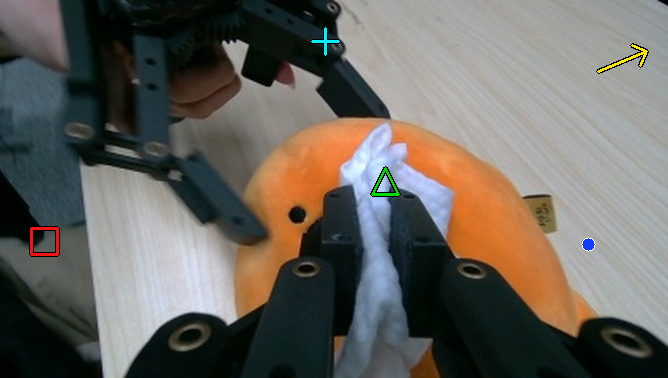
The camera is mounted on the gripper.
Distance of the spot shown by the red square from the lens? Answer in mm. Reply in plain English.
It's about 285 millimeters away.
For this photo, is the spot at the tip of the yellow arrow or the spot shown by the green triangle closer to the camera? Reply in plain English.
The nearer one is the spot shown by the green triangle.
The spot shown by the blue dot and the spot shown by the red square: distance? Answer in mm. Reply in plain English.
Looks like 409 millimeters.
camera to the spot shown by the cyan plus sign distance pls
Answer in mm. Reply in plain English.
Maybe 153 millimeters.
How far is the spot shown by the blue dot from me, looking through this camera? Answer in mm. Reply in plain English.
Somewhere near 213 millimeters.
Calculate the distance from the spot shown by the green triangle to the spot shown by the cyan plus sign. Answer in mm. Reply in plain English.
Around 85 millimeters, point to point.
